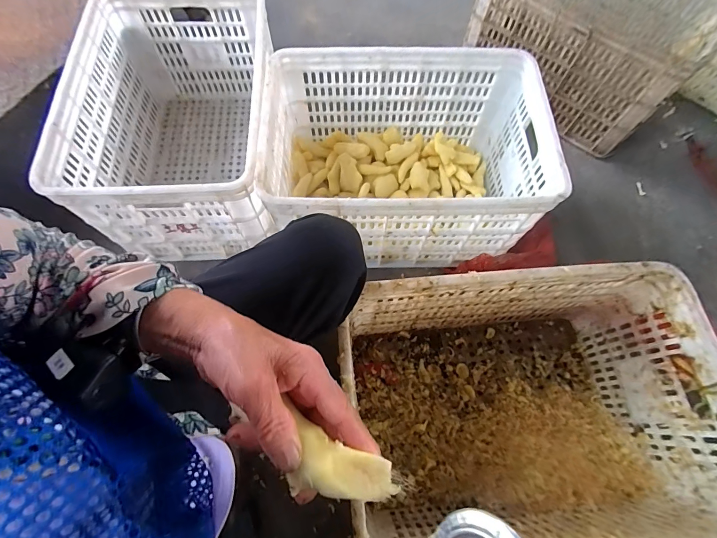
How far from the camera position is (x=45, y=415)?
0.190m

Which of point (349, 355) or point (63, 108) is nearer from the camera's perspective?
point (349, 355)

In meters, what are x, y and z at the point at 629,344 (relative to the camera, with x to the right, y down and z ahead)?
(0.472, 0.132, 0.619)

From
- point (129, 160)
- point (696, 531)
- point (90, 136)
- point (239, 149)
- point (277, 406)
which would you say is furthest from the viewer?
point (239, 149)

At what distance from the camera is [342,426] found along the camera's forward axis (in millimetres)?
226

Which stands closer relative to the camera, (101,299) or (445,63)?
(101,299)

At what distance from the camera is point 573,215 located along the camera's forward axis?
913 mm

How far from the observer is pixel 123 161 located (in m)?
0.791

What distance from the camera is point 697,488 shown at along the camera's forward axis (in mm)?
516

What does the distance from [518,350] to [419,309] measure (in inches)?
10.74

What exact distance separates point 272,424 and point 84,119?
2.495 feet

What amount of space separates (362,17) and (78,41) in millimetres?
846

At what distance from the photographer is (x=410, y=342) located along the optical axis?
2.464 ft

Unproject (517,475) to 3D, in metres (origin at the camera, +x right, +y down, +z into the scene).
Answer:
(0.269, 0.348, 0.600)

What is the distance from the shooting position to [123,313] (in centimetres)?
24.1

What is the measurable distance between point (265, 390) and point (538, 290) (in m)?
0.518

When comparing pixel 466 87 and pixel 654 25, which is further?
pixel 654 25

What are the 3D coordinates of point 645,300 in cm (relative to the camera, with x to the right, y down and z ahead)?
(47.3, 5.2, 58.6)

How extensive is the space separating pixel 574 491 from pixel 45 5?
4.678ft

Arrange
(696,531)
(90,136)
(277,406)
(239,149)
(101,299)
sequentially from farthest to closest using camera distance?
(239,149) → (90,136) → (696,531) → (101,299) → (277,406)

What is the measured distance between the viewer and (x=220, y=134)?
3.140ft

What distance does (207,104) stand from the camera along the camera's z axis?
3.266 feet

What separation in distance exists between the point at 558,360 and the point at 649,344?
0.187m
